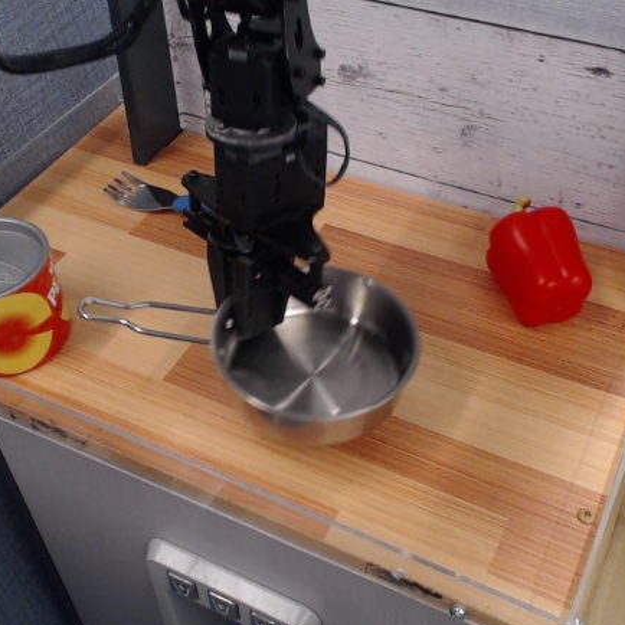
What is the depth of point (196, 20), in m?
0.357
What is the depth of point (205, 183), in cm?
43.1
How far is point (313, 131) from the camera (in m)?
0.394
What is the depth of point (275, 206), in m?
0.400
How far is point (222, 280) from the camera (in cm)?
42.8
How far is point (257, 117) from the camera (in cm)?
37.0
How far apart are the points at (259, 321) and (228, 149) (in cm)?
9.1
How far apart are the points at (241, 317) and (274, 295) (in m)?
0.020
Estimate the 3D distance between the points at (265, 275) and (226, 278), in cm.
3.0
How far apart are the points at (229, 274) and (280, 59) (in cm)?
11.1
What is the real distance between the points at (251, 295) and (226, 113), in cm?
8.6
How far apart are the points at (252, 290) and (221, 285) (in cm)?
2.7
